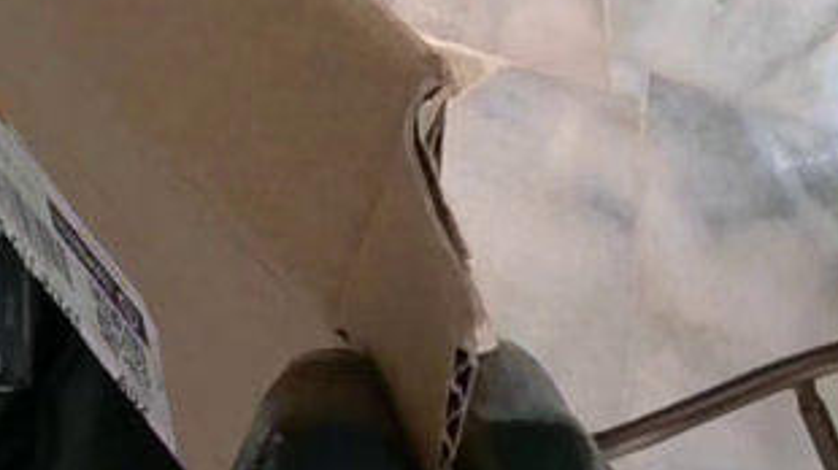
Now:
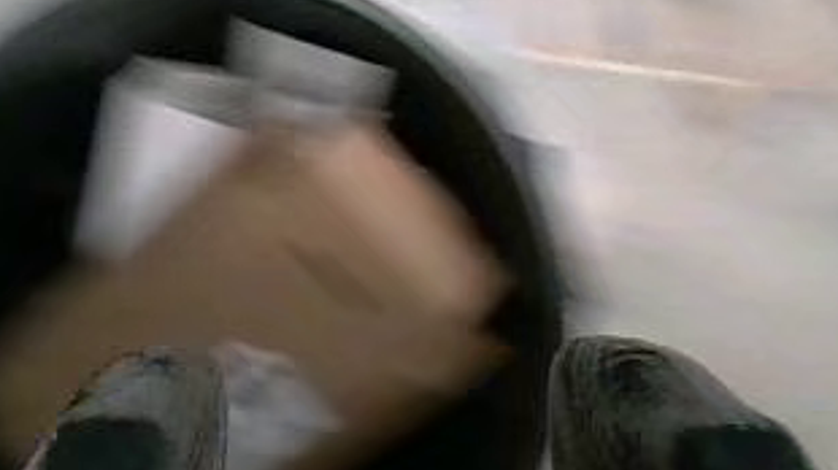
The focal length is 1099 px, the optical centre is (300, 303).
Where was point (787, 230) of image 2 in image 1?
[518, 206]
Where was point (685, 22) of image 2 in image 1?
out of view
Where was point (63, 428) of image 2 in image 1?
on the gripper
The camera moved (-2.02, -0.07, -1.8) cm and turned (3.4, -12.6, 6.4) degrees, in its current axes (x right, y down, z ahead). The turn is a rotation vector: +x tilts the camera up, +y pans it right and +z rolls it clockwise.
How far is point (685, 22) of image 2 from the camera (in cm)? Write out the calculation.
Match in image 1: out of view, so can't triangulate
Depth: about 81.9 cm
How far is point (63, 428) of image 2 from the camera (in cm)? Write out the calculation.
Match in image 1: it moves with the camera, so can't triangulate
Depth: about 7.3 cm
